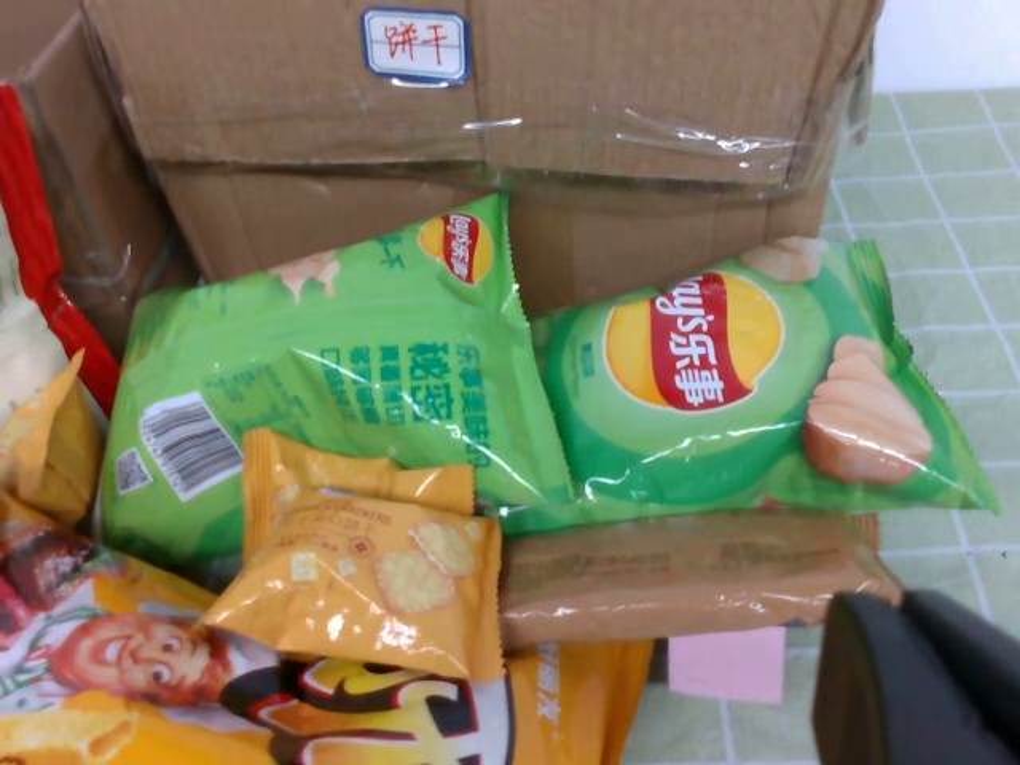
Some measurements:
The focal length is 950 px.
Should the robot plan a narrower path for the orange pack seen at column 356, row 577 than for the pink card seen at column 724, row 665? no
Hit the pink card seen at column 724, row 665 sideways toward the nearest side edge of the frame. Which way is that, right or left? right
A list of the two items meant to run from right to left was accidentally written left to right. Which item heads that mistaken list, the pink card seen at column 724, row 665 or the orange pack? the orange pack
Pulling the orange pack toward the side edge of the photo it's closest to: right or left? left
